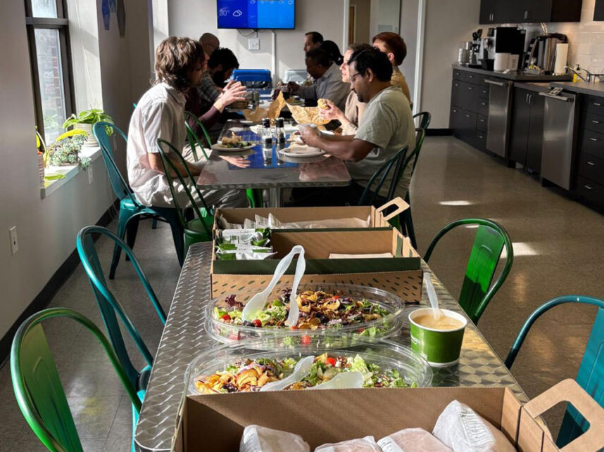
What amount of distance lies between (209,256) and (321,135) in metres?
1.91

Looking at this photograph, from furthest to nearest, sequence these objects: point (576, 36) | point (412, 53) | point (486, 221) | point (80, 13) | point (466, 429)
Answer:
point (412, 53), point (576, 36), point (80, 13), point (486, 221), point (466, 429)

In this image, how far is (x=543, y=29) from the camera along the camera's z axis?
319 inches

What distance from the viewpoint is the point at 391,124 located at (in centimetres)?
356

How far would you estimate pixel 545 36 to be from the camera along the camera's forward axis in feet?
25.0

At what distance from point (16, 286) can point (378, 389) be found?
2.59 meters

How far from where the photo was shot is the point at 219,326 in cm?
149

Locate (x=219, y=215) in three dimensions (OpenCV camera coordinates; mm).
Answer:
(-259, -33, 2131)

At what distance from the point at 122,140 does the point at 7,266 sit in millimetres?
2951

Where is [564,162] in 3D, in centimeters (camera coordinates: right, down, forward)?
(235, -57, 609)

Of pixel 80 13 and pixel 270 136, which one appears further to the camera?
pixel 80 13

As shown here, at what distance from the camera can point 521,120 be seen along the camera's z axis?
7.20 meters

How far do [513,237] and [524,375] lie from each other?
2.23 meters

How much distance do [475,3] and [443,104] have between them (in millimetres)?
1422

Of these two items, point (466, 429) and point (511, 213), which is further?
point (511, 213)

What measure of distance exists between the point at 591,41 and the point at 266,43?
440 centimetres

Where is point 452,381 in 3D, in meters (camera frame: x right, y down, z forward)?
(0.30, 0.31, 1.36)

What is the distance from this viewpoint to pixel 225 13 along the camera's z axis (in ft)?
30.8

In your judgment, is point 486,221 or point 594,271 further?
point 594,271

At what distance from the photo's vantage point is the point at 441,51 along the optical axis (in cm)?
952

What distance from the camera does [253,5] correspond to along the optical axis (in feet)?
30.6

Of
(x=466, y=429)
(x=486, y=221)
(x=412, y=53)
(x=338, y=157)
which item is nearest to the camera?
(x=466, y=429)

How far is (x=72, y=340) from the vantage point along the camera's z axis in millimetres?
3250
